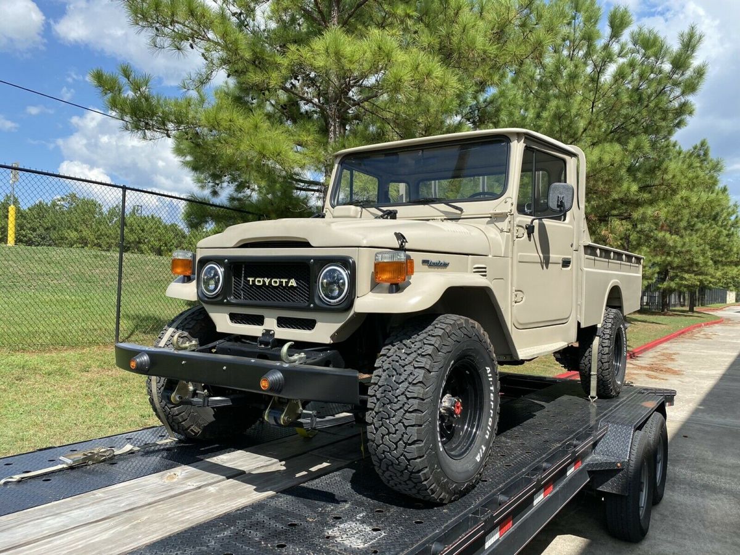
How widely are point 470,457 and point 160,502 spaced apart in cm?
140

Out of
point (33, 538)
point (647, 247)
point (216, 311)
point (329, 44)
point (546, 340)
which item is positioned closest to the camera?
point (33, 538)

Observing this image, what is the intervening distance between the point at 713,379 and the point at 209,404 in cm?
1008

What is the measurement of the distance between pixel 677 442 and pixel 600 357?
2302 millimetres

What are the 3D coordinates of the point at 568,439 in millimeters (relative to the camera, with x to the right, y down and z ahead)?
(1167, 953, 3480)

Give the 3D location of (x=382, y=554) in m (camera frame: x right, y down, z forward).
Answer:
(0.04, 0.95, 2.04)

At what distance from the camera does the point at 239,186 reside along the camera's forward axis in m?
9.06

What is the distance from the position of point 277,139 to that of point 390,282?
495cm

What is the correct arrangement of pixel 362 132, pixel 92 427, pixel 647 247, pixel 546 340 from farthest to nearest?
pixel 647 247 > pixel 362 132 > pixel 92 427 > pixel 546 340

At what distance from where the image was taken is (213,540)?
83.6 inches

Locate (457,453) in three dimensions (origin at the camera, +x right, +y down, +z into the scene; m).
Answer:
(0.42, 0.84, 2.82)

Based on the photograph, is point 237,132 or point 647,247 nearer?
point 237,132

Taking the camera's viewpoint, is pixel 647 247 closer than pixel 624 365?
No

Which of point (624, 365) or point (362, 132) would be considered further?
point (362, 132)

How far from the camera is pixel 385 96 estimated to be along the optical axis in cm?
823

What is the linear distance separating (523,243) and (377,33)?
433cm

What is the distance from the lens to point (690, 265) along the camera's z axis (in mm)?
25422

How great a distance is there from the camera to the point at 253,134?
7.14 metres

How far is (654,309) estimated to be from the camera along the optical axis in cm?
3372

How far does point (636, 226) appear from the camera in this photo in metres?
16.4

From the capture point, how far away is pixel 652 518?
14.2 feet

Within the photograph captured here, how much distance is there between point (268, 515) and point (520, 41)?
26.2 ft

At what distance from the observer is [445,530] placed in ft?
7.40
